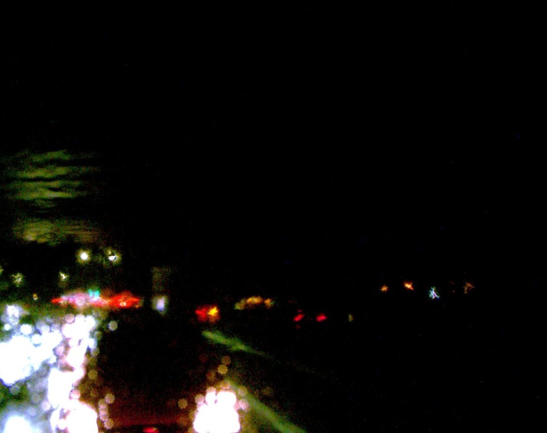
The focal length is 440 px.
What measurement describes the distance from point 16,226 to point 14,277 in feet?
194

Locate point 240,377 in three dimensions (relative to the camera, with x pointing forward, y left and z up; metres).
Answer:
(8.98, 0.62, -3.32)

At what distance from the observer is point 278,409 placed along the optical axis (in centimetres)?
625

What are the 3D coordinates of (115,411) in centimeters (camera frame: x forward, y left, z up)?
(328, 128, -159)

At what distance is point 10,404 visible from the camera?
658cm

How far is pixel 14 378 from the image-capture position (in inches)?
274

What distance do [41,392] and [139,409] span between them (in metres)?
5.92

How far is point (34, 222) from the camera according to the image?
15297 mm

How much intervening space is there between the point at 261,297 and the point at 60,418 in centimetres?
6936

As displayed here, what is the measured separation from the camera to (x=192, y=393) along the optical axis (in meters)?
3.87

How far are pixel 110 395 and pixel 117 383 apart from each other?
1163 millimetres

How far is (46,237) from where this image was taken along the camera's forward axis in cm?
1894

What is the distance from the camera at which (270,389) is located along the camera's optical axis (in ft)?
25.9

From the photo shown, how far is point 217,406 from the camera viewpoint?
3.70 m

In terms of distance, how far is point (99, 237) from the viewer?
761 inches

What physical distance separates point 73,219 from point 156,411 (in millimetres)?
13614

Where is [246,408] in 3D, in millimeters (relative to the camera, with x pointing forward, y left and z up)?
(6548, 352, -2904)
